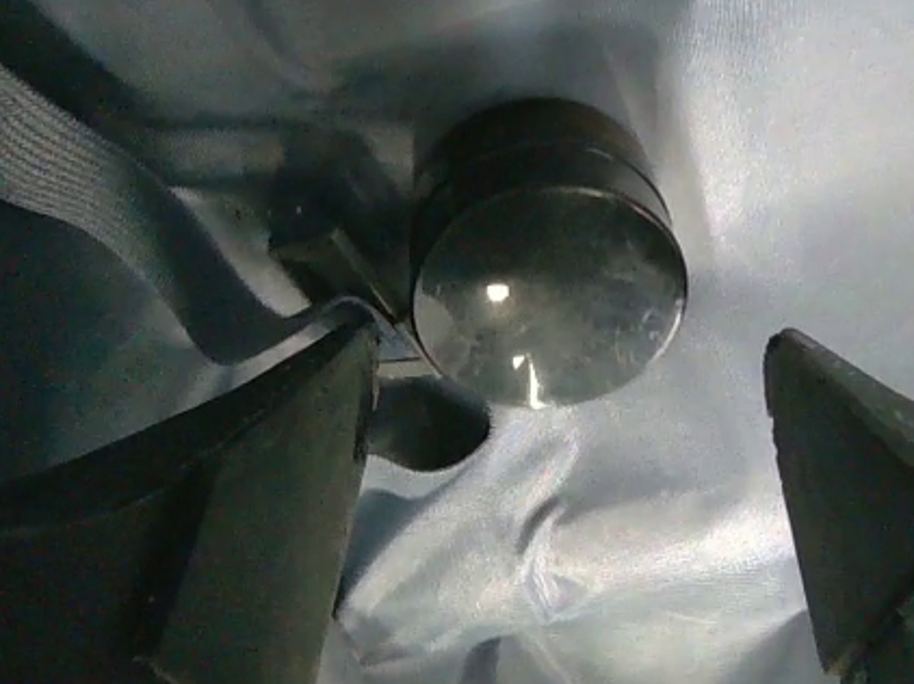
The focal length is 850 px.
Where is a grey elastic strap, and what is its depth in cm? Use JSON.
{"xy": [18, 146], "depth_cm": 11.2}
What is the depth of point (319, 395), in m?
0.11
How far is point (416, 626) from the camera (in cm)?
19.1
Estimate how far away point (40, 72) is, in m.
0.12
